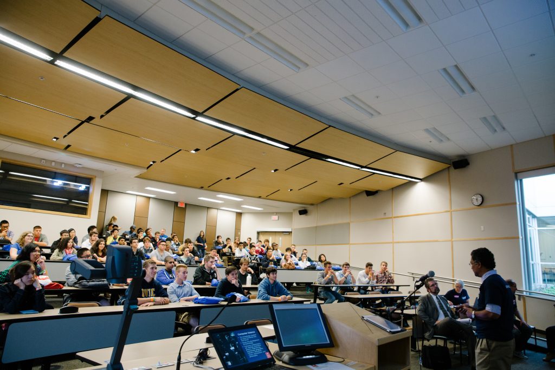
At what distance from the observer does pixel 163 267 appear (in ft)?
23.8

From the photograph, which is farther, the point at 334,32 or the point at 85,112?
the point at 85,112

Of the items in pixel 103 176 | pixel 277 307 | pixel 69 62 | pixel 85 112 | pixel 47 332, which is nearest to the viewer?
pixel 277 307

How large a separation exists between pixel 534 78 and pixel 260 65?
4513mm

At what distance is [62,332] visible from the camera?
10.1 feet

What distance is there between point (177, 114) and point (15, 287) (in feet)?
14.1

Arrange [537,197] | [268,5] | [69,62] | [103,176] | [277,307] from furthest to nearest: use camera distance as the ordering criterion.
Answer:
[103,176]
[537,197]
[69,62]
[268,5]
[277,307]

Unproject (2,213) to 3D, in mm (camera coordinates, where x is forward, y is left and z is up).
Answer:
(8414, 6627, -680)

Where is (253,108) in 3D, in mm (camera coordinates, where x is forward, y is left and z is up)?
(6738, 466, 1477)

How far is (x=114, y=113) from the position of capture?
6691 millimetres

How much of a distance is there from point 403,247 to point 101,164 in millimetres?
9416

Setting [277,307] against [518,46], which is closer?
[277,307]

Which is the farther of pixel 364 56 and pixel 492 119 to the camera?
pixel 492 119

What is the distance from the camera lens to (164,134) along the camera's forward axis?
769 cm

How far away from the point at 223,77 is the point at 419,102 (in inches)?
146

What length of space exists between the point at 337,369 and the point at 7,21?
547 cm

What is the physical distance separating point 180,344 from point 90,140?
6807mm

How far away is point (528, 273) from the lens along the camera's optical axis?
827cm

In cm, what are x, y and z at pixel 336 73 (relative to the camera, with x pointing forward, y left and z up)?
(575, -97, 183)

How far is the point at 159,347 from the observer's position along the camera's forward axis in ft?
7.84

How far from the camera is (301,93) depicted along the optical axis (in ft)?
21.4

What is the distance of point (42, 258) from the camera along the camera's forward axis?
18.7 ft

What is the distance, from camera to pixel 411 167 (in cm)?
1022
